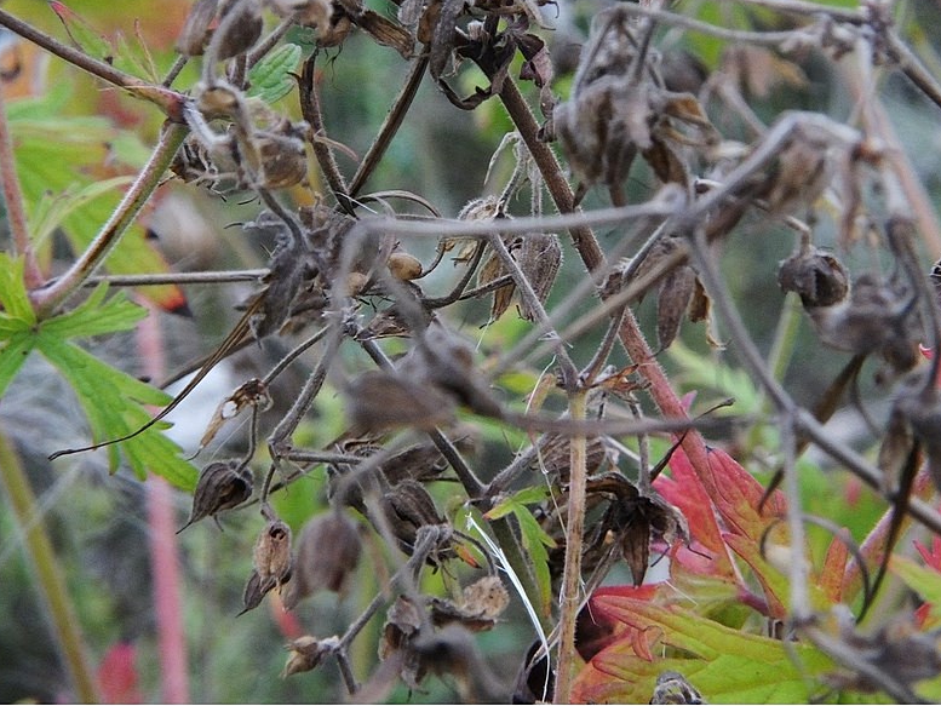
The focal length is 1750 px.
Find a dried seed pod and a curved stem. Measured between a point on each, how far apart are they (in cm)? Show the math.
Dried seed pod: pixel (395, 401), depth ≈ 16.8 cm
Curved stem: pixel (113, 225), depth ≈ 23.8 cm
Gap across the image ≈ 4.8 cm
Depth gap = 23.8 - 16.8 = 7.0 cm
Total distance = sqrt(gap across the image^2 + depth gap^2) = sqrt(4.8^2 + 7.0^2) = 8.5 cm
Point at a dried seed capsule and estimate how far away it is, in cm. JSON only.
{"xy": [323, 556], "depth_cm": 18.5}
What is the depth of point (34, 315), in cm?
25.7
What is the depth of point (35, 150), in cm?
33.0
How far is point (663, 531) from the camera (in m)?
0.233
